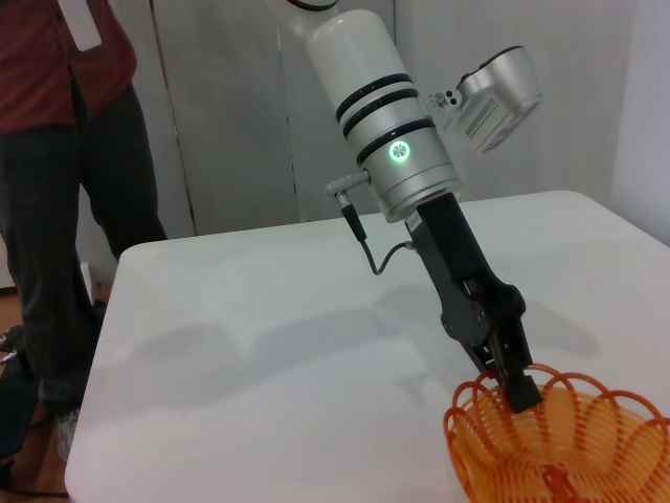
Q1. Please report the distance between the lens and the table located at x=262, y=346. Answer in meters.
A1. 0.563 m

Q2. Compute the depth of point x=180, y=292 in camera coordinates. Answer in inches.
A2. 25.8 in

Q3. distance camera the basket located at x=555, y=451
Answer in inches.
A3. 15.8 in

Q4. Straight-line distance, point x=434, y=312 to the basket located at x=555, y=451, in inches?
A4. 8.7 in

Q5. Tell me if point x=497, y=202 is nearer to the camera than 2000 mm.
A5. yes

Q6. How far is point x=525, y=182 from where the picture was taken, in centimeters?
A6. 114.5 cm

